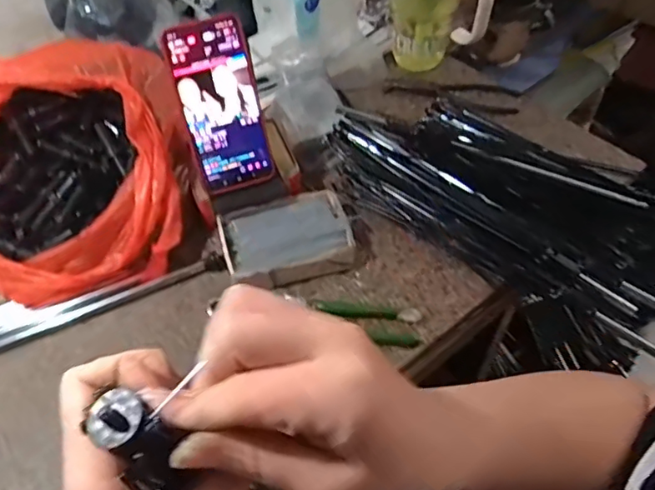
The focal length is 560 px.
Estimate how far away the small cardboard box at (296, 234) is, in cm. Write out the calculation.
Opposite edges: (224, 257), (351, 225)
Physical size across the view ≈ 13.8 cm
Size in the image = √((351 − 224)² + (257 − 225)²) = 131 px
Distance from the camera = focal length × physical size / size in the image = 560 × 13.8 / 131 = 59.0 cm
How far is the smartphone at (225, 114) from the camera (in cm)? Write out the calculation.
Opposite edges: (196, 21), (249, 185)
Physical size across the view ≈ 17.2 cm
Size in the image = √((249 − 196)² + (185 − 21)²) = 172 px
Distance from the camera = focal length × physical size / size in the image = 560 × 17.2 / 172 = 56.0 cm
